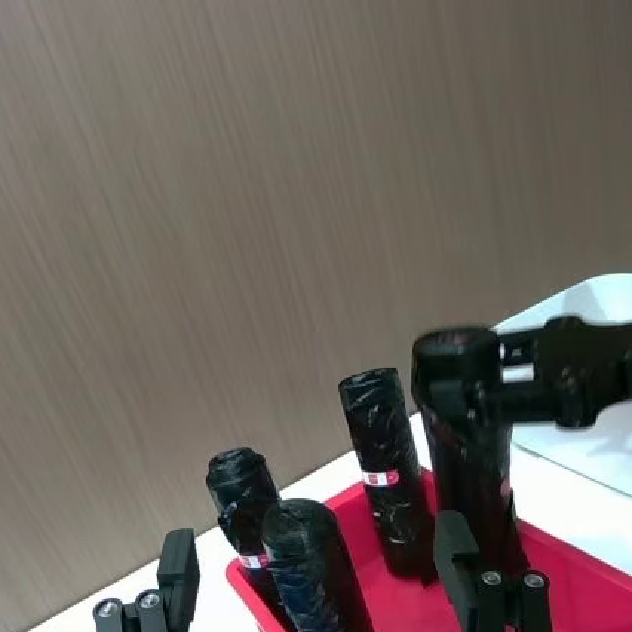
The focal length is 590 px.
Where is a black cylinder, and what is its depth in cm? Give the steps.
Pixel: (310, 564)
Endpoints: (282, 597), (353, 571)
Apparent size = √((353 − 282)² + (597 − 571)²) = 76 px
Real size ≈ 4.0 cm
Distance = focal length × real size ÷ apparent size = 590 × 4.0 ÷ 76 = 31.1 cm
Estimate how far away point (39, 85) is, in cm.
46.5
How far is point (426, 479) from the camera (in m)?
0.461
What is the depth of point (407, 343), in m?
0.681
